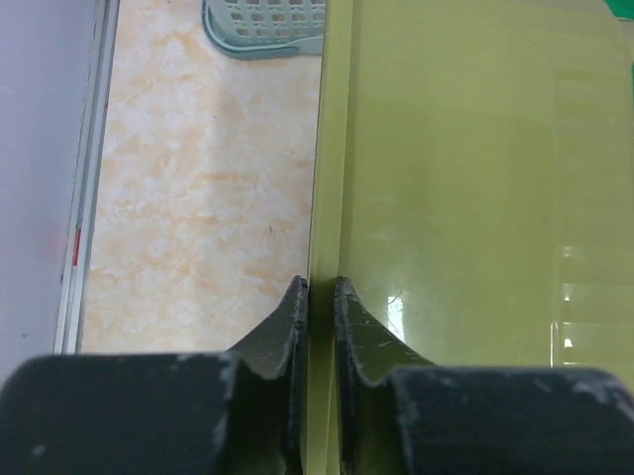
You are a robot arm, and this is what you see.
**Question:** Which sits closer to the camera, the surface at (466, 214) or the surface at (286, 108), in this frame? Answer in JSON.
**Answer:** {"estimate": "surface at (466, 214)"}

**Question:** Could you check which is nearer to the camera, the surface at (526, 148) or the surface at (54, 269)? Answer in JSON.
**Answer:** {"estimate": "surface at (526, 148)"}

**Question:** How far is the surface at (116, 272) to the surface at (466, 214)? Report lengths in centimeters. Answer in JSON.
**Answer:** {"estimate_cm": 39.4}

**Question:** Which one is less deep in the scene, the surface at (170, 298) or the surface at (568, 224)? Answer in JSON.
**Answer:** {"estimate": "surface at (568, 224)"}

**Question:** Tell me the distance from the camera to the surface at (116, 272). Report lengths in centimeters. Answer in JSON.
**Answer:** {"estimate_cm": 43.6}

**Question:** What's the as-the-crow-flies distance from the surface at (170, 298) to the surface at (54, 269)? Report lengths in centimeters. Answer in JSON.
**Answer:** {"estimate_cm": 15.9}

